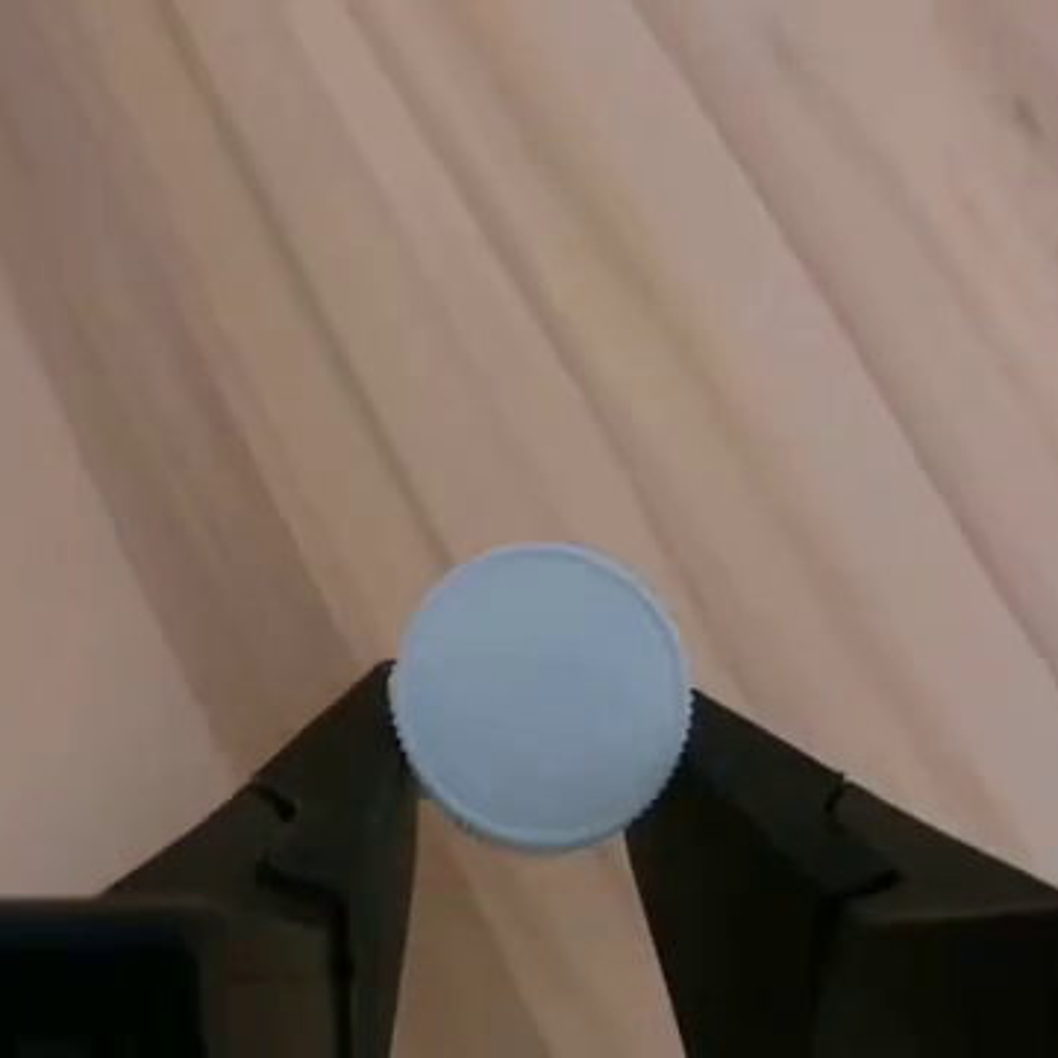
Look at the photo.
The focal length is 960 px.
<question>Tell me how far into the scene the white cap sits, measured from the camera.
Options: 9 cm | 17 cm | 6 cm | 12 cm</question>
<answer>9 cm</answer>
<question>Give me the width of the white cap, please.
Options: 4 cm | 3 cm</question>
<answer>3 cm</answer>
